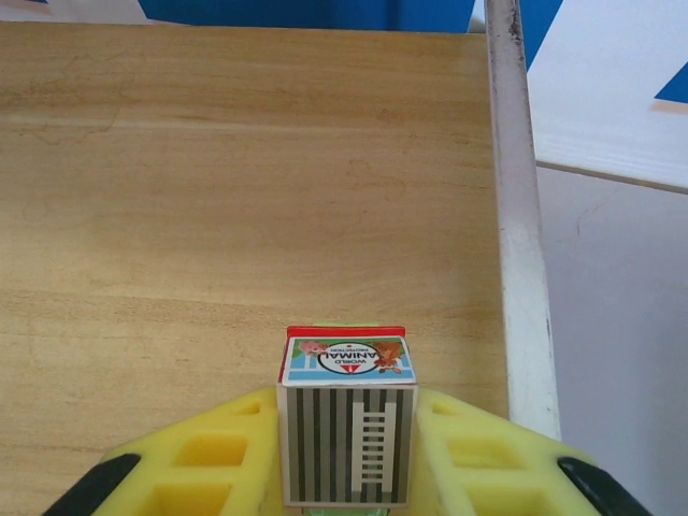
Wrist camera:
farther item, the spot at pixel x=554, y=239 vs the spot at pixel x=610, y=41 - the spot at pixel x=554, y=239
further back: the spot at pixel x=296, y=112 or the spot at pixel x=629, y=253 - the spot at pixel x=629, y=253
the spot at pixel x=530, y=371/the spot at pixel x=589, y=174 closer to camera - the spot at pixel x=530, y=371
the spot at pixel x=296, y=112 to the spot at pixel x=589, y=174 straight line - 49.8cm
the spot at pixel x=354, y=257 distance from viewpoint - 14.2cm
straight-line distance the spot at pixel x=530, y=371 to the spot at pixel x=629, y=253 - 48.4cm
